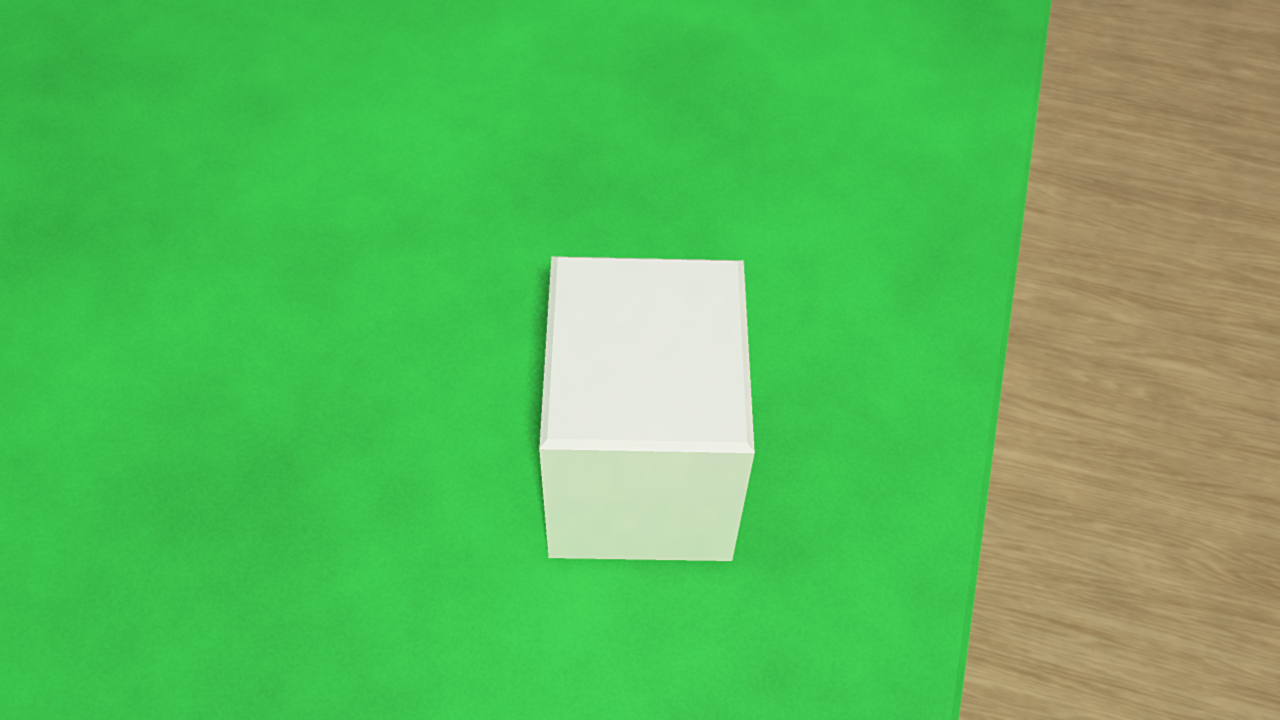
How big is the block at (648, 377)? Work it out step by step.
Actual size ≈ 6.5 cm
Opposite edges: (645, 559), (650, 259)
Apparent size = √((650 − 645)² + (559 − 259)²) = 300 px
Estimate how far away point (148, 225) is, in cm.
31.2
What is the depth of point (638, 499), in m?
0.237
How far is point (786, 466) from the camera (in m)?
0.276
